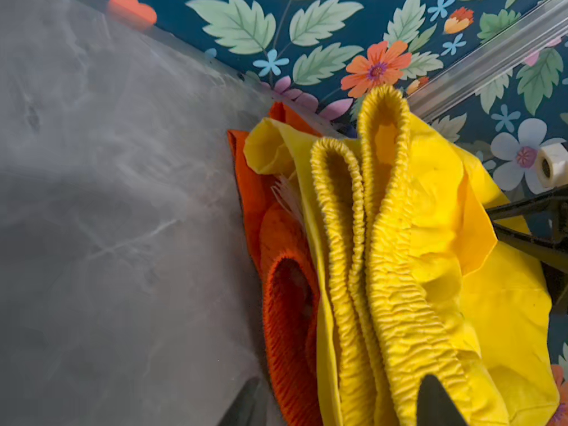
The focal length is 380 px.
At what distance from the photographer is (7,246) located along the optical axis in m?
0.153

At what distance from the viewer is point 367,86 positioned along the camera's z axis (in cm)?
44.3

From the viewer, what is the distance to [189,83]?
268 mm

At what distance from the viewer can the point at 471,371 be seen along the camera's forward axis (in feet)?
0.598

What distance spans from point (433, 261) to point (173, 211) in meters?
0.150

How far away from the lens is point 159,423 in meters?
0.164

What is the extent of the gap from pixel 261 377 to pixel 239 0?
25.4 cm

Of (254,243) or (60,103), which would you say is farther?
(254,243)

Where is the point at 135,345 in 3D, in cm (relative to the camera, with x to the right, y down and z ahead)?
(-5.9, 5.0, 17.0)

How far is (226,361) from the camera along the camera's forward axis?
0.647 feet

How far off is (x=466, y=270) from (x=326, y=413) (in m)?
0.134

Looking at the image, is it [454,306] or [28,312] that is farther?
[454,306]

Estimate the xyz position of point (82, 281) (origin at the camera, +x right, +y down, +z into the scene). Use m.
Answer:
(-0.077, 0.024, 0.166)

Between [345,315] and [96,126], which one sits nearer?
[345,315]

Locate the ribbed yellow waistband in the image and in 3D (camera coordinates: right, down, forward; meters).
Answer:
[387, 285], at (0.049, 0.031, 0.174)

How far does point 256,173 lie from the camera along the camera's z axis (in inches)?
10.44

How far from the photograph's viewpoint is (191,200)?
22.4 centimetres

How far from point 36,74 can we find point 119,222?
74 mm
